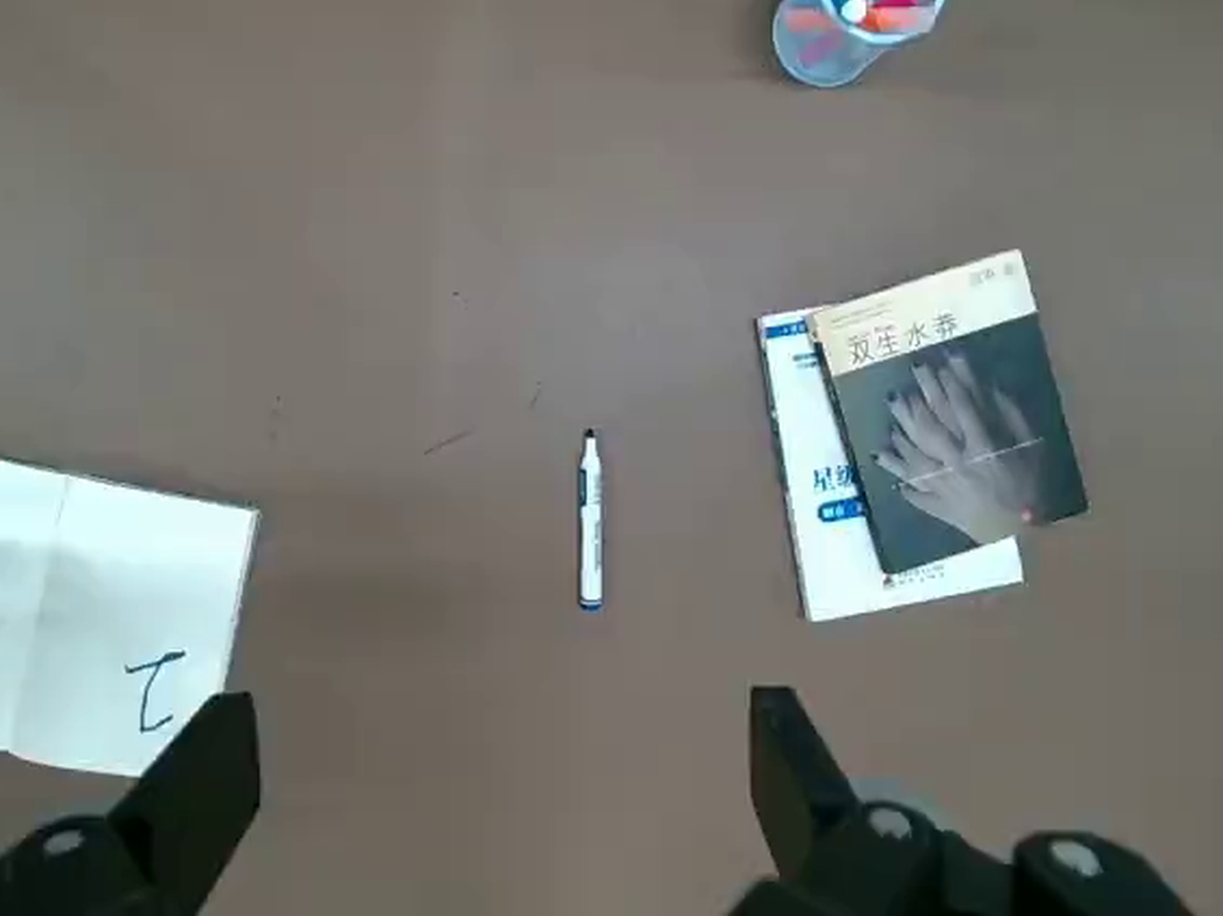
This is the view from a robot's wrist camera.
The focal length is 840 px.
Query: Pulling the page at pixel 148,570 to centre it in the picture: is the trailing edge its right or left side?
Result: Left
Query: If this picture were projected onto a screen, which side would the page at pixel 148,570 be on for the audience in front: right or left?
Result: Left
